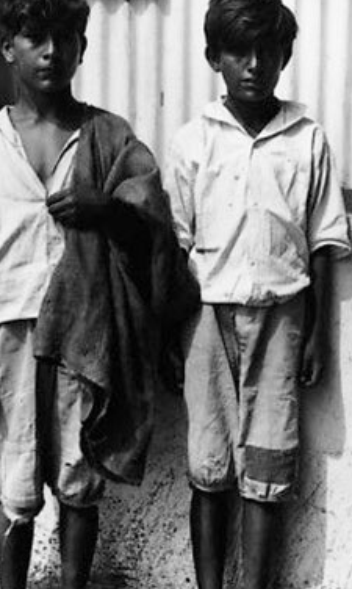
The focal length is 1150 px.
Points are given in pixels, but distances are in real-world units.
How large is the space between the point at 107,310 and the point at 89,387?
8.9 inches

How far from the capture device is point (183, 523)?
377 cm

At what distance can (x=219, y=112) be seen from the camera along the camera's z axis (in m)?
3.43

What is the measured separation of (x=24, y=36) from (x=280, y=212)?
0.89 metres

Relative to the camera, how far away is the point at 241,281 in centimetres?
339

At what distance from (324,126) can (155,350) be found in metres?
0.96

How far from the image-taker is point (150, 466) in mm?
3732

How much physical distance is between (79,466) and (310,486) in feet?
2.69

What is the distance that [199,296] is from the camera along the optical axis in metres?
3.45

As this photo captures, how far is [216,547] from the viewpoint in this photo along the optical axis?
11.6ft

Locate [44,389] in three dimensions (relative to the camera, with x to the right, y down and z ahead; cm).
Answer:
(-38, 28, 338)

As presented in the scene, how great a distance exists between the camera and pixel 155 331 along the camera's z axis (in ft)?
11.1

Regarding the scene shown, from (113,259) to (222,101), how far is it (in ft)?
2.02

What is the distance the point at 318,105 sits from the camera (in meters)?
3.73

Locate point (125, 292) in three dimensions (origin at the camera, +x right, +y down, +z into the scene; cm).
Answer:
(-14, -1, 329)

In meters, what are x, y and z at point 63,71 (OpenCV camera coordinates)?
(-0.31, -0.62, 3.23)

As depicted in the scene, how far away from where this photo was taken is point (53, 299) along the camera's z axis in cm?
323

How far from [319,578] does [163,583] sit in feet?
1.70
